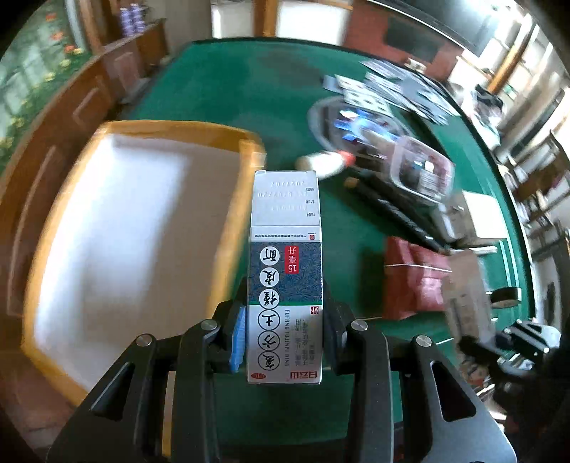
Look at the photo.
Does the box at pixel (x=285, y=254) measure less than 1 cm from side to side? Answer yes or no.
no
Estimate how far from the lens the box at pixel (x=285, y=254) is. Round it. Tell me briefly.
10 cm, roughly.
